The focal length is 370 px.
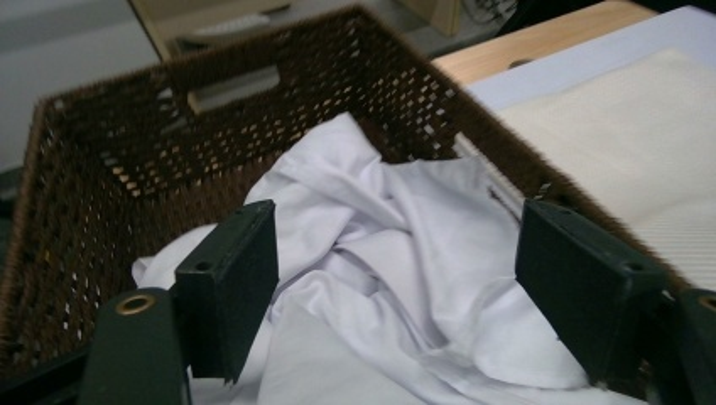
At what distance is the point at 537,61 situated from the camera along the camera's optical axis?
17.42 inches

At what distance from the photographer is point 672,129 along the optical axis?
1.152 feet

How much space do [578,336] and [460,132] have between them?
207 mm

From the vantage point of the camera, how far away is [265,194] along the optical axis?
29.3 centimetres

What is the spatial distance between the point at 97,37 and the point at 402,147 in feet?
3.813

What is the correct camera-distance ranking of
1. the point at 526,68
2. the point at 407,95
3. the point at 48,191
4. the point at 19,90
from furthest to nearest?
1. the point at 19,90
2. the point at 526,68
3. the point at 407,95
4. the point at 48,191

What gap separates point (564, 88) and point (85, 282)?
1.547ft

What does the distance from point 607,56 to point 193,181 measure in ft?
1.607

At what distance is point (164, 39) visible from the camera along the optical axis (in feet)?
3.796

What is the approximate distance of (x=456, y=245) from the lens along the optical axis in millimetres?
246

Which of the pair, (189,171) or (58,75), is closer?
(189,171)

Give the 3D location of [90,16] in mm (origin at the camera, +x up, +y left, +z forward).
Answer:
(529, 758, 1029)

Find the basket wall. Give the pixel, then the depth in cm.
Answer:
[102, 152], 30.3 cm

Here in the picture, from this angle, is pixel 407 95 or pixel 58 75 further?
pixel 58 75

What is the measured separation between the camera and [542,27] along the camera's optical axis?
1.708 feet

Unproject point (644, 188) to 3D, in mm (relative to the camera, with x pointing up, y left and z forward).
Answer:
(13, -246, 312)

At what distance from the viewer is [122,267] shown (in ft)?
0.939

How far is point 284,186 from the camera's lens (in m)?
0.286

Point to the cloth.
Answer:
(406, 220)
